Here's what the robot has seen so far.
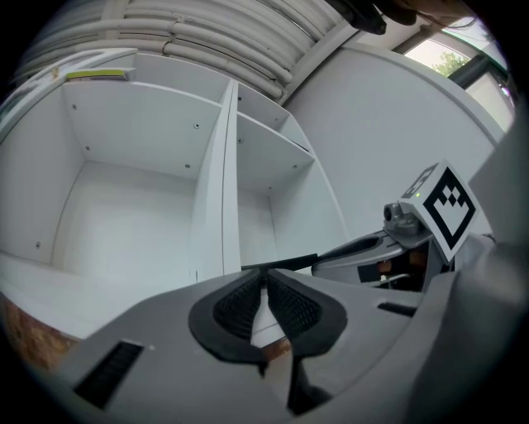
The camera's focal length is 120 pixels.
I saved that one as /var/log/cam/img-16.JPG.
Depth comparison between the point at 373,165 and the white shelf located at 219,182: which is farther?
point at 373,165
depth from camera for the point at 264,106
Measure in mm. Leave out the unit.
428
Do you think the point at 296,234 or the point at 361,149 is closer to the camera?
point at 296,234
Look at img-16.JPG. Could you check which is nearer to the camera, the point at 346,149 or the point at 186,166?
point at 186,166
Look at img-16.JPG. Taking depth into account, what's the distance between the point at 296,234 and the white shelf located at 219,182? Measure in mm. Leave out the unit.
306
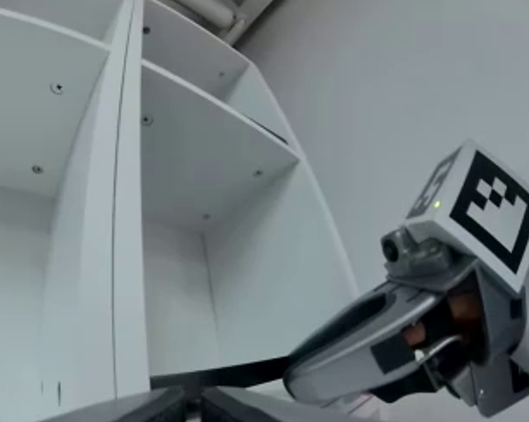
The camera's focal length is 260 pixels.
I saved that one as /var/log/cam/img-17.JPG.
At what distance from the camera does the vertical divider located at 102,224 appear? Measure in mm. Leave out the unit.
107
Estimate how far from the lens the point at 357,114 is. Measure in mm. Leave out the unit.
778
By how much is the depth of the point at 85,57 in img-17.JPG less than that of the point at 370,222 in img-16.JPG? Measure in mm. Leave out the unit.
268
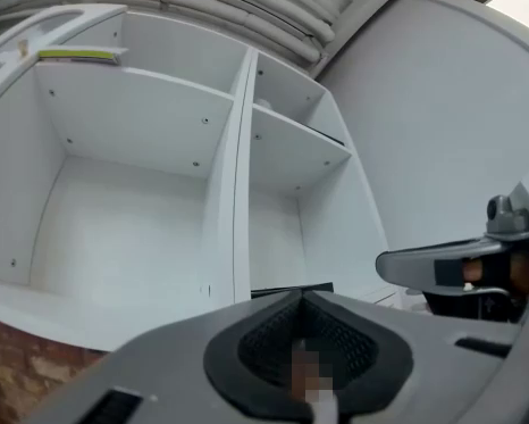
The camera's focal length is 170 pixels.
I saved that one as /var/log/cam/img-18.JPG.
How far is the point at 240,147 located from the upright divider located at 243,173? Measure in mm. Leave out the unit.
40
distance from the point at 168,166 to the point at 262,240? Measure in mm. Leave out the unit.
290
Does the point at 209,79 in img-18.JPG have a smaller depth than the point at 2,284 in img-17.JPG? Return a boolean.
false
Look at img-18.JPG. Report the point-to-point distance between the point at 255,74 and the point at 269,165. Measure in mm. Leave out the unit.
205
